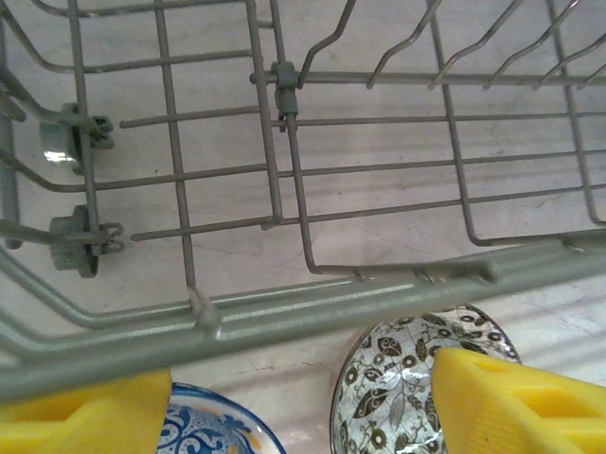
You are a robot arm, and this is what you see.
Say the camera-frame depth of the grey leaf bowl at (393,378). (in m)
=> 0.233 m.
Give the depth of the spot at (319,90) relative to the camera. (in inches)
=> 9.8 in.
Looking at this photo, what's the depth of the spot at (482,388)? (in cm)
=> 7.0 cm.
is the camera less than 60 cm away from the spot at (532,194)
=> Yes.
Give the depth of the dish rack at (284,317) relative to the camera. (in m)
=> 0.067 m.
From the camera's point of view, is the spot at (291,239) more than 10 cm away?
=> Yes.
